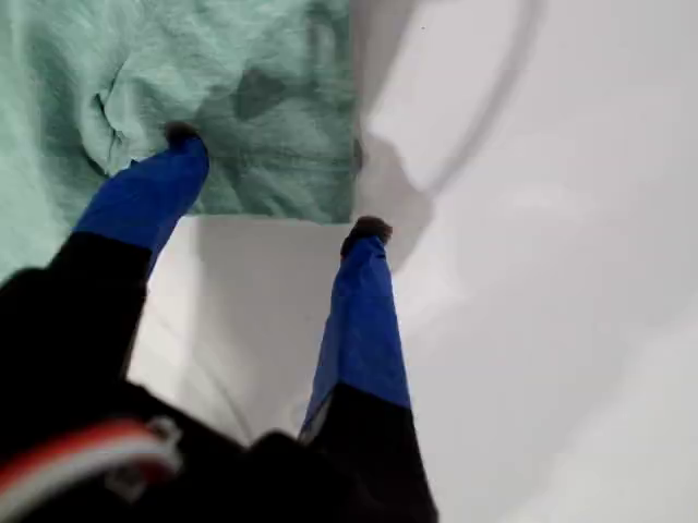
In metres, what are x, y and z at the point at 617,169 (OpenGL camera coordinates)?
(0.095, 0.033, -0.188)

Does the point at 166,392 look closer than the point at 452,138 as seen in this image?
No

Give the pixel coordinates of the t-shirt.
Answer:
[219,65]

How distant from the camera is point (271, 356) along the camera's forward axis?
0.821 feet

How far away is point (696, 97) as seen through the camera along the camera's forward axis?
0.573 feet

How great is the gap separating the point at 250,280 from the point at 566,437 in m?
0.159

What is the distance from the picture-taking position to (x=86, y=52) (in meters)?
0.195

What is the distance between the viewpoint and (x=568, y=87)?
0.589 ft

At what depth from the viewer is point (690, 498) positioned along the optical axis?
24.8 cm

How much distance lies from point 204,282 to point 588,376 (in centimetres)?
17.0

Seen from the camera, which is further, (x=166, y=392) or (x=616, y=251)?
(x=166, y=392)

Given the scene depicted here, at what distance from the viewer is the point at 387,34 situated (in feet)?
0.596

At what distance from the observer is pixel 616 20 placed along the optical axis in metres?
0.169

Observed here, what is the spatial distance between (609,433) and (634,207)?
0.107 m

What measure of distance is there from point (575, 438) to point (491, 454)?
0.126 feet

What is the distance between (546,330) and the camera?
0.724 ft

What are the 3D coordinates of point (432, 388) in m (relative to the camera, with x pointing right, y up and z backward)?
(0.039, -0.057, -0.242)
